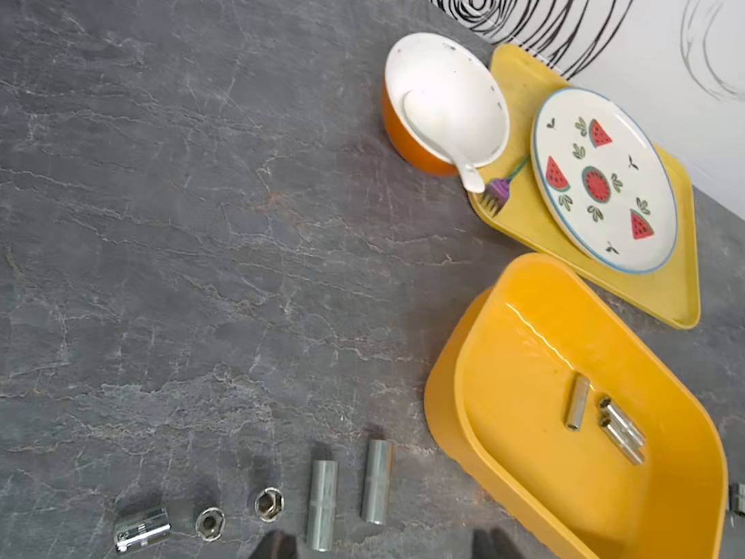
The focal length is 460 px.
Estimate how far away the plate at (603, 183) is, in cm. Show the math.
True size: about 20.5 cm
Edge pixels: (558, 91), (648, 272)
Size in pixels = sqrt((648 - 558)^2 + (272 - 91)^2) = 202 px
Depth = focal length * true size / size in pixels = 460 * 20.5 / 202 = 46.7 cm
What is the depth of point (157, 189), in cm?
30.7
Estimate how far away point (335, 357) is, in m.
0.325
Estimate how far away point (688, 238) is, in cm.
54.4
